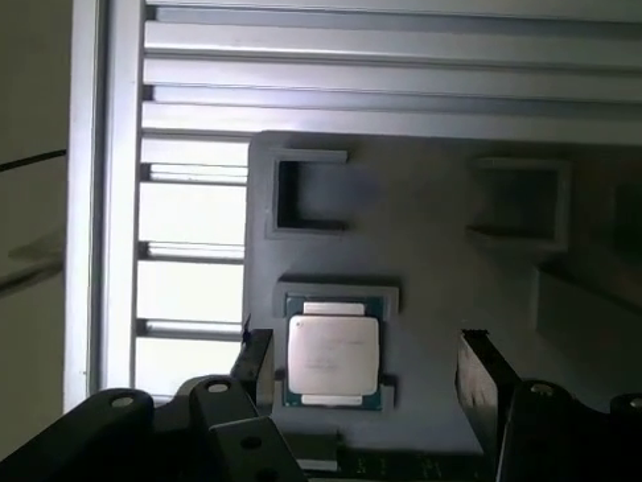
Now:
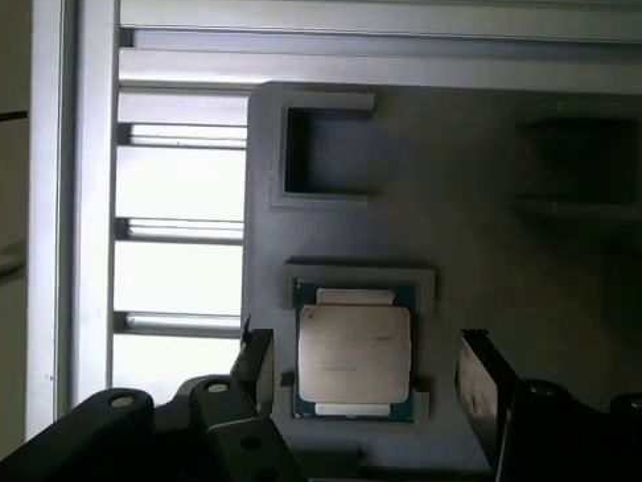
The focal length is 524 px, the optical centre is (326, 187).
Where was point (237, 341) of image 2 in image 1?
[237, 343]
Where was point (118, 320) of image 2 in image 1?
[139, 325]
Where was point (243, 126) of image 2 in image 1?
[244, 166]
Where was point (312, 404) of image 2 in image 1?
[299, 395]
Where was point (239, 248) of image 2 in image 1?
[241, 267]
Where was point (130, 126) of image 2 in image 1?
[150, 165]
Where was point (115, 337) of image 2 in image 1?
[137, 339]
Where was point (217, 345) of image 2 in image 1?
[221, 346]
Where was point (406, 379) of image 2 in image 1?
[375, 376]
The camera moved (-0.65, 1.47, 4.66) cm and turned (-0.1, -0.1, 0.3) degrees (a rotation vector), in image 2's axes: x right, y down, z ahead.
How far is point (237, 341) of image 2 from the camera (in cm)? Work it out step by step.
Same point in image 1: (237, 343)
Lens distortion: small
With the camera's turn undone = (237, 343) rotated by (0.1, 0.1, -0.3) degrees = (239, 342)
Disparity in x = 239 − 237 = 2 px, too small to triangulate
Depth ≈ 21.8 cm
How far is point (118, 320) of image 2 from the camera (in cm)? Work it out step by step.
Same point in image 1: (139, 325)
Lens distortion: small
With the camera's turn undone = (139, 325) rotated by (0.1, 0.1, -0.3) degrees = (141, 325)
Disparity in x = 141 − 118 = 23 px
Pixels from centre = 141 − 326 = -185 px
Depth = (focal length × move right − pixels from centre × move ahead) ÷ disparity = (524 × (-0.65) − (-185) × 4.66) ÷ 23 = (-340.6 − (-862.1)) ÷ 23 = 521.5 ÷ 23 = 22.7 cm
